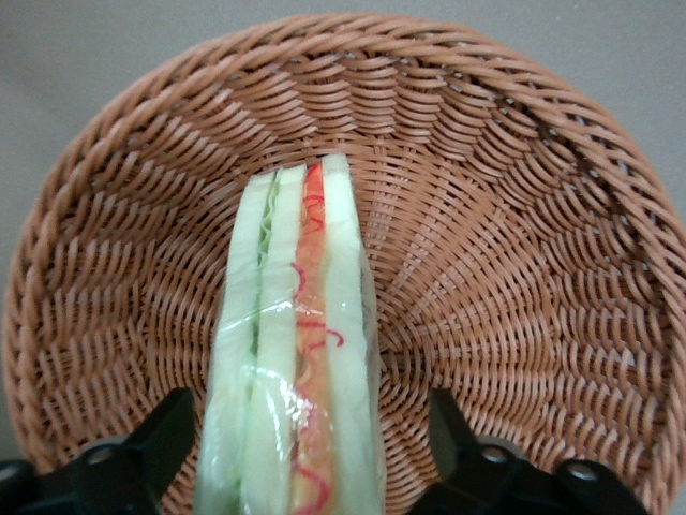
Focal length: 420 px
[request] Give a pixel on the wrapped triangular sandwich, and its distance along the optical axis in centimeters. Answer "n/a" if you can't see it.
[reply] (295, 355), 13cm
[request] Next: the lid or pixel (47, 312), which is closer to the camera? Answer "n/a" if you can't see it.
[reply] n/a
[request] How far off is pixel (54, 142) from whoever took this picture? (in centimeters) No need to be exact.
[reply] 21cm
